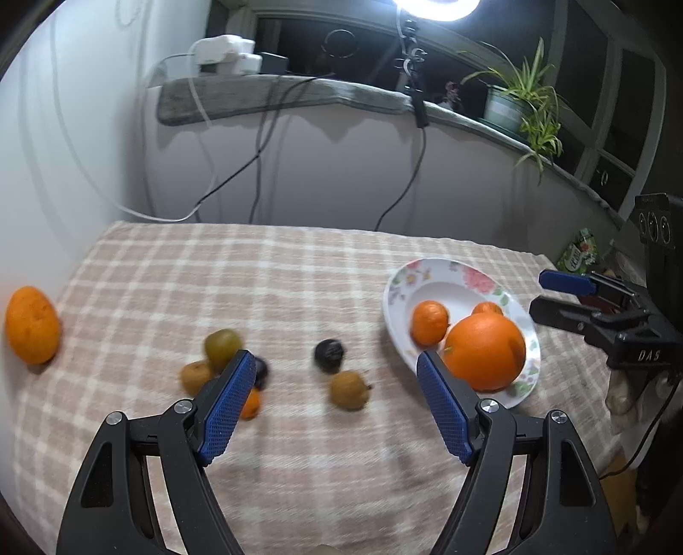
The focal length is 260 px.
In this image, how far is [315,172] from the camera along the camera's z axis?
43.9cm

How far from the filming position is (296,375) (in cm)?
19.3

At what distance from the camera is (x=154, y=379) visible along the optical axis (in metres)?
0.159

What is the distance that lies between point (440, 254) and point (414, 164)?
203 mm

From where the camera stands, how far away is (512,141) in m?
0.402

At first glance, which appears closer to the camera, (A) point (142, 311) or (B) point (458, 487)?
(B) point (458, 487)

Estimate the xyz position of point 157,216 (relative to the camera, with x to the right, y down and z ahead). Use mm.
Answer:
(-368, -138, 438)

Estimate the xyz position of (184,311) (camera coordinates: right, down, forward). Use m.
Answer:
(-0.140, 0.025, 0.212)

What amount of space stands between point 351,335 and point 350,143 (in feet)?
1.108

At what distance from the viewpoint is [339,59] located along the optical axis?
1.269 feet

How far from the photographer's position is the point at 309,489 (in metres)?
0.129

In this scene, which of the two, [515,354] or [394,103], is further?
[394,103]

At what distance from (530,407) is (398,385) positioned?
0.149 metres

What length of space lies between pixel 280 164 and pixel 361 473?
451mm

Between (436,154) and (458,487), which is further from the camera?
(436,154)

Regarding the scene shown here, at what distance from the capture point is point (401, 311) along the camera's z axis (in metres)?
0.231

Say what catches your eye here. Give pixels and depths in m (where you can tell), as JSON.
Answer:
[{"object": "checked cloth", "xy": [256, 273], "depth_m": 0.262}, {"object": "potted plant", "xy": [512, 103], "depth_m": 0.386}, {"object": "lone orange", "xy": [32, 325]}, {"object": "green packet", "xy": [579, 256]}, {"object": "flowered white plate", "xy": [427, 278], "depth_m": 0.269}]

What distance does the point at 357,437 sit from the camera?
161 millimetres
